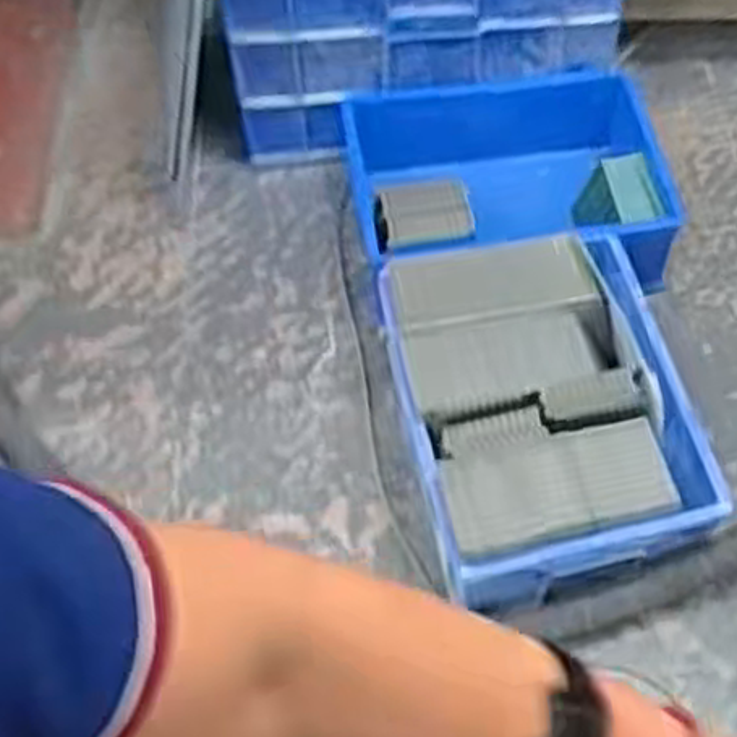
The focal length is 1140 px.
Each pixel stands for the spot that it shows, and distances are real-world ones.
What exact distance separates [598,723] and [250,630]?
0.572 feet

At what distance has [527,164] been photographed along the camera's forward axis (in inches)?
73.55

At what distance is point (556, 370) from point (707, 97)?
882 mm

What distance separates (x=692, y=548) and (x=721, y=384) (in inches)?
13.69

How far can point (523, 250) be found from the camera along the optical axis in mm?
1533

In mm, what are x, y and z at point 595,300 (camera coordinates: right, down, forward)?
(300, -90, 1478)

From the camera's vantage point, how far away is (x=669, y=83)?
207.0cm

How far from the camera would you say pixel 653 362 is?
1.452 m

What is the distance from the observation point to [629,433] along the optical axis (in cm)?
136.2

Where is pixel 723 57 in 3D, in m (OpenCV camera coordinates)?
(0.665, -0.588, 2.035)

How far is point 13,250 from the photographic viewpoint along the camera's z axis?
1817 millimetres

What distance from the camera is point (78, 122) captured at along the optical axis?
1976 mm

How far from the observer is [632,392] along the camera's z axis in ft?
4.553

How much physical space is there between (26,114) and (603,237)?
984 mm

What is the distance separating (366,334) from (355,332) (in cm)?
1.8

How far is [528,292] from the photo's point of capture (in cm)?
150.6

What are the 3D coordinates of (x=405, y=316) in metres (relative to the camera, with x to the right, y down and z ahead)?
(0.053, -0.071, 1.540)

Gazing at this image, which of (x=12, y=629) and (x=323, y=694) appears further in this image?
(x=323, y=694)

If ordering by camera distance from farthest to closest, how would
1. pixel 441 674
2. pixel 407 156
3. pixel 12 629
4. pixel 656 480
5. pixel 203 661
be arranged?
pixel 407 156 → pixel 656 480 → pixel 441 674 → pixel 203 661 → pixel 12 629

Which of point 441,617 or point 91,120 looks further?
point 91,120

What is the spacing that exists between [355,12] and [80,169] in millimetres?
556

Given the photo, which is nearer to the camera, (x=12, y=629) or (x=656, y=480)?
(x=12, y=629)

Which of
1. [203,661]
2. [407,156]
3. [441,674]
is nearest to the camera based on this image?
[203,661]
